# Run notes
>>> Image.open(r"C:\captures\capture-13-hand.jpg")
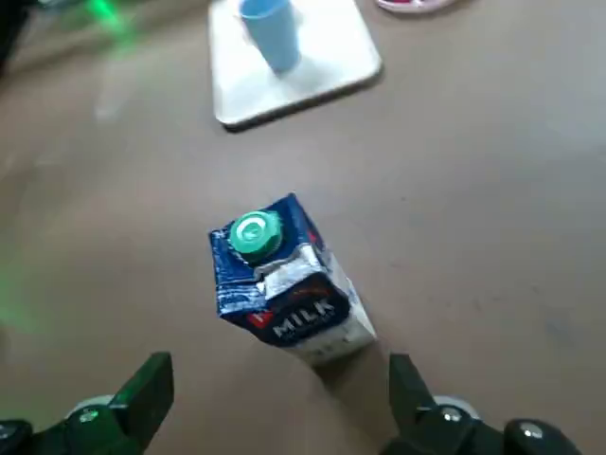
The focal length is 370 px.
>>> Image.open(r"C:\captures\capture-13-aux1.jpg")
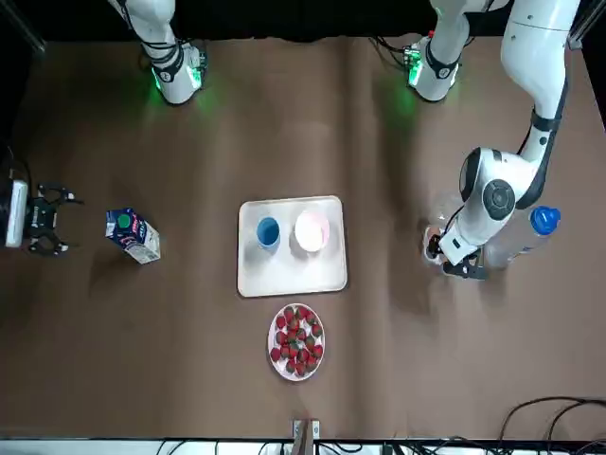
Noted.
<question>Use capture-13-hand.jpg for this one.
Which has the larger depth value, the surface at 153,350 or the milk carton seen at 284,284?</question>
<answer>That's the surface at 153,350.</answer>
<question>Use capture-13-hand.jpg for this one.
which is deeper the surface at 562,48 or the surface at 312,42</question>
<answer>The surface at 312,42 is further away.</answer>
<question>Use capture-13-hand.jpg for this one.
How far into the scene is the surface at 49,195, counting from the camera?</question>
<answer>Around 24.6 inches.</answer>
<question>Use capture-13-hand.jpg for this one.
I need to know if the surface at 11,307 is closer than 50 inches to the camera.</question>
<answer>yes</answer>
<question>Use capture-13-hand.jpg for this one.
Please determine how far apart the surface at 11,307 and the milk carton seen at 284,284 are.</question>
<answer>About 20.6 inches, straight-line.</answer>
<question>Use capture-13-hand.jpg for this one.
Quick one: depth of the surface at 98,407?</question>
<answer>Its depth is about 4.2 inches.</answer>
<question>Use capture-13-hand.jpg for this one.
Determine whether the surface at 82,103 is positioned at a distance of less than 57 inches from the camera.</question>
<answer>yes</answer>
